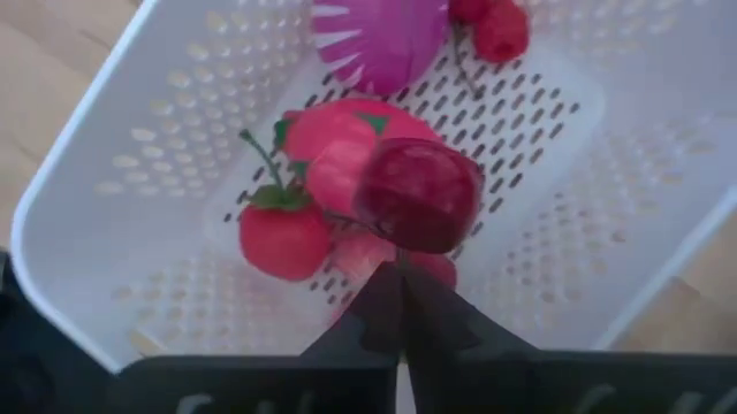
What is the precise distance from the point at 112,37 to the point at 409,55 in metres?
0.160

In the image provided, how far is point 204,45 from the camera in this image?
0.120 m

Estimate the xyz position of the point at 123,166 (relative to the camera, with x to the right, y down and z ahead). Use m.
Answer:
(-0.081, -0.014, 0.125)

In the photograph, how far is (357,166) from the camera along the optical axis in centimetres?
12.5

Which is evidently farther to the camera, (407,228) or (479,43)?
(479,43)

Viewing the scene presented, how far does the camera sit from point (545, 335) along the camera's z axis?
0.121 m

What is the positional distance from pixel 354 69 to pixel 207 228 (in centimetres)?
11.1

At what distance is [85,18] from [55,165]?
0.452 feet

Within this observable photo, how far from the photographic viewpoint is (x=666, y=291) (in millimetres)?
172

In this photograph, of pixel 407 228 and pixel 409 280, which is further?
pixel 407 228

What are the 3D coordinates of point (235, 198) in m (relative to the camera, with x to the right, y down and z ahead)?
(-0.066, -0.005, 0.190)

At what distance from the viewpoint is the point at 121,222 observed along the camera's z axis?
13.6cm

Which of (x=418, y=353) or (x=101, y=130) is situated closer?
(x=418, y=353)

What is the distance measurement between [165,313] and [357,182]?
3.37 inches

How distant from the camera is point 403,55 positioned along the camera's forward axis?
0.462 feet

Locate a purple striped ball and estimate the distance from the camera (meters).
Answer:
(380, 41), 0.137 meters

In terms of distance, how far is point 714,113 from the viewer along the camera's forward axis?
104 millimetres

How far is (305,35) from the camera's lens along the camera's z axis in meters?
0.162
